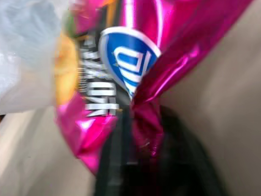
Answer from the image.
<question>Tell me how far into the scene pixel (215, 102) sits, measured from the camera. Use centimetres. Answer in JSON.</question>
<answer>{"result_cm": 8.6}</answer>
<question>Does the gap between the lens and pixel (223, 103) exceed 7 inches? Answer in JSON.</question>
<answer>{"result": false}</answer>
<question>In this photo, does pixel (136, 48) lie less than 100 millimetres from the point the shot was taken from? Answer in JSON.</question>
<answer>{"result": true}</answer>
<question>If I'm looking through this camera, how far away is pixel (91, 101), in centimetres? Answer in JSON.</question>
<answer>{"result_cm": 10.2}</answer>
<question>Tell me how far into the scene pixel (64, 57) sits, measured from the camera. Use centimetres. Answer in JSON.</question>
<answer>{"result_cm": 11.4}</answer>
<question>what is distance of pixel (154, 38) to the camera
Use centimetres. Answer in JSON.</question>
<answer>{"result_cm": 7.1}</answer>
